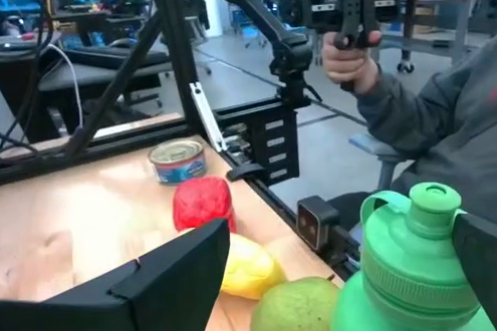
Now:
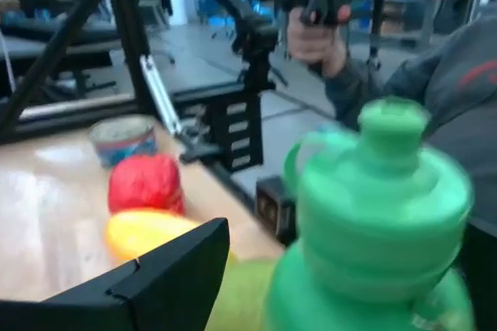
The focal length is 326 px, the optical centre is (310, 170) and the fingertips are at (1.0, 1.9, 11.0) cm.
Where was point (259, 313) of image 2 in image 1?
[316, 329]
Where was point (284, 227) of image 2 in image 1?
[324, 242]
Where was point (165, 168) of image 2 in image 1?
[219, 189]
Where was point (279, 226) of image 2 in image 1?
[319, 242]
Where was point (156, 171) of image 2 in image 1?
[211, 192]
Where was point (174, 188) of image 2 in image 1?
[227, 207]
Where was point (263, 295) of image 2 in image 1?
[325, 315]
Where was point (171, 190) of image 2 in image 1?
[224, 209]
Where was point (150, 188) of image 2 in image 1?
[207, 208]
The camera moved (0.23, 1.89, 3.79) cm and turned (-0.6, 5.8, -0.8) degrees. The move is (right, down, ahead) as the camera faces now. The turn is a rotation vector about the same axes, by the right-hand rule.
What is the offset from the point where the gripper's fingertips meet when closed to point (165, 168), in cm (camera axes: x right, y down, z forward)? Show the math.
In image 1: (219, 189)
Lens distortion: small
Corrected for the turn = (219, 189) rotated by (0.6, -5.8, 0.8) degrees = (182, 185)
Shift in x = 182 - 165 = 17 px
Pixels from centre = 182 - 310 = -128 px
Depth = (focal length * move right - pixels from centre * move ahead) / shift = (326 * 0.23 - (-128) * 3.79) / 17 = (74.98 - (-485.12)) / 17 = 560.1 / 17 = 32.9 cm
Right of the camera ~ -14.8 cm
Down from the camera ~ -0.3 cm
From the fingertips = (right, down, depth) - fingertips = (-14.8, -0.3, 32.9) - (1.0, 1.9, 11.0) = (-15.8, -2.2, 21.9) cm
Would the fingertips close on that exact spot? no
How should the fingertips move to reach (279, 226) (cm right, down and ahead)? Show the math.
In image 1: (319, 242)
Lens distortion: small
Corrected for the turn = (319, 242) rotated by (0.6, -5.8, 0.8) degrees = (285, 238)
Shift in y = 238 - 226 = 12 px
Pixels from centre = 238 - 170 = 68 px
Depth = (focal length * move down - pixels from centre * move ahead) / shift = (326 * 1.89 - 68 * 3.79) / 12 = (616.14 - 257.72) / 12 = 358.42 / 12 = 29.9 cm
Right of the camera = (x - centre x) * depth / focal length = (279 - 310) * 29.9 / 326 = -2.8 cm
Down from the camera = (y - centre y) * depth / focal length = (226 - 170) * 29.9 / 326 = 5.1 cm
From the fingertips = (right, down, depth) - fingertips = (-2.8, 5.1, 29.9) - (1.0, 1.9, 11.0) = (-3.8, 3.2, 18.9) cm
Would the fingertips close on that exact spot? no
